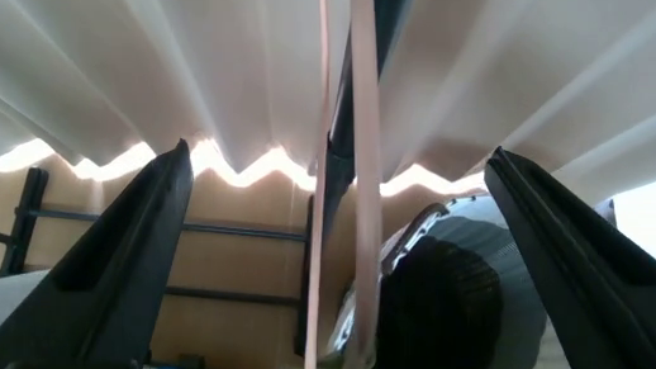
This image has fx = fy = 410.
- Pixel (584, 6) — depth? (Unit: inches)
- 20.2 inches.
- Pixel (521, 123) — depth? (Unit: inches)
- 31.9 inches.
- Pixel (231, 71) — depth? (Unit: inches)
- 26.4 inches.
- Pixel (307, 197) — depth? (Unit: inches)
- 43.1 inches.
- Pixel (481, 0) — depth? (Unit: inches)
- 19.8 inches.
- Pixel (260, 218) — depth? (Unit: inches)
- 42.0 inches.
